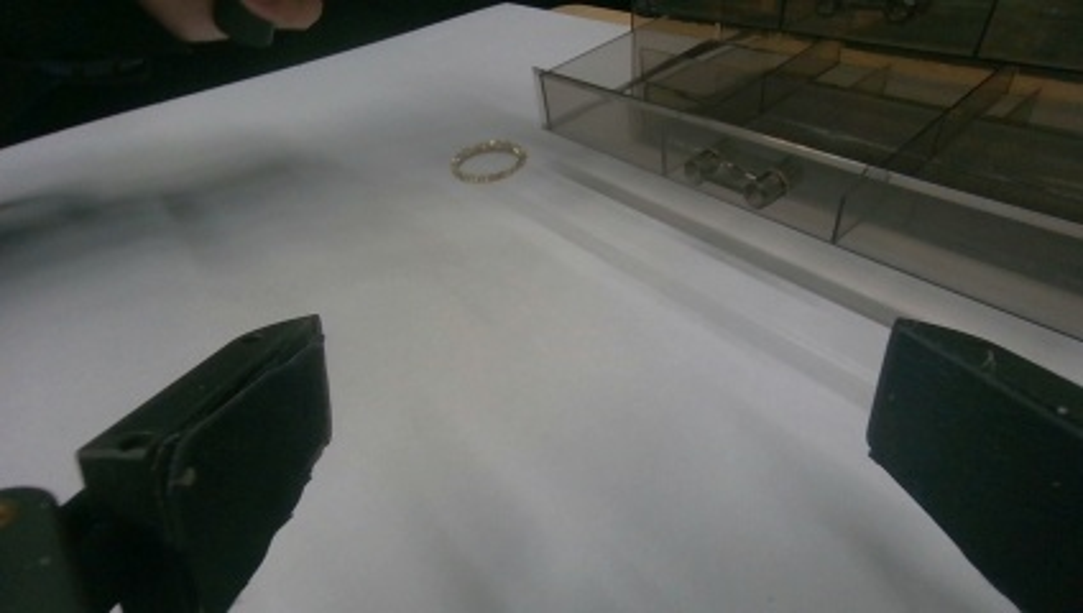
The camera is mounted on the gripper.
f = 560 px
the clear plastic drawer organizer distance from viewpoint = 19.9 cm
